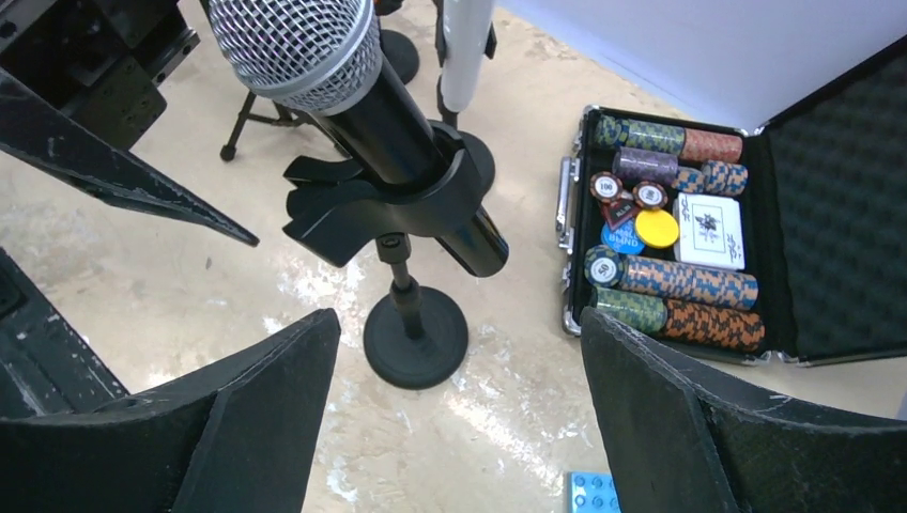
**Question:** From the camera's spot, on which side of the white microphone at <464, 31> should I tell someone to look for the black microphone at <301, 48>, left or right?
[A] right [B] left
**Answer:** B

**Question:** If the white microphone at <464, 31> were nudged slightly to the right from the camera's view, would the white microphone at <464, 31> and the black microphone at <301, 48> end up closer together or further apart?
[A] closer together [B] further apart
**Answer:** B

